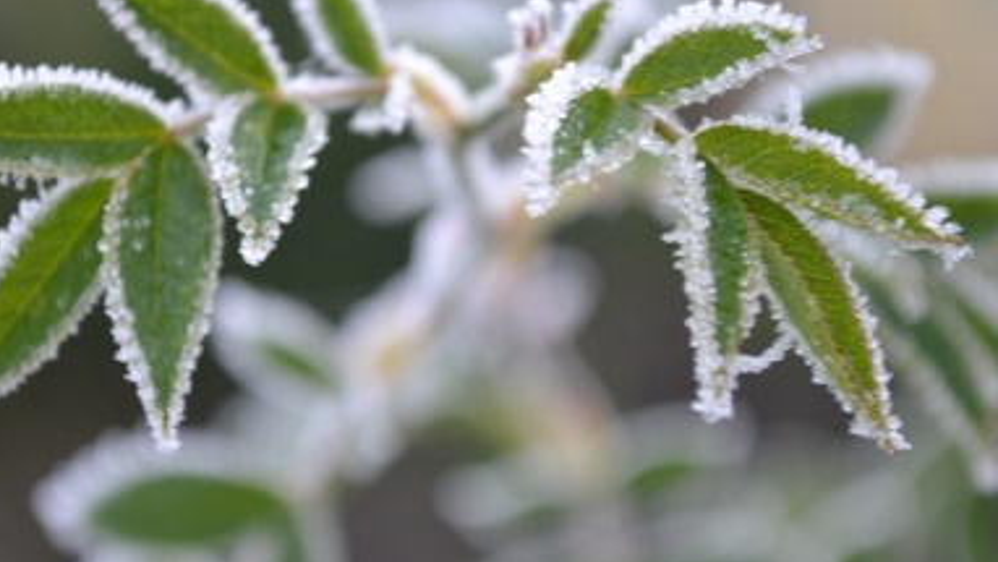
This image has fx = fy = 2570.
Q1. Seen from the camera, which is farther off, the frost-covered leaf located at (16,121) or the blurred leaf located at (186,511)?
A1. blurred leaf

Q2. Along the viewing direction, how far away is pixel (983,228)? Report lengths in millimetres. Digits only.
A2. 244

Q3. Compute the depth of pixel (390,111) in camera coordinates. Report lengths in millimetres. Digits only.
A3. 211

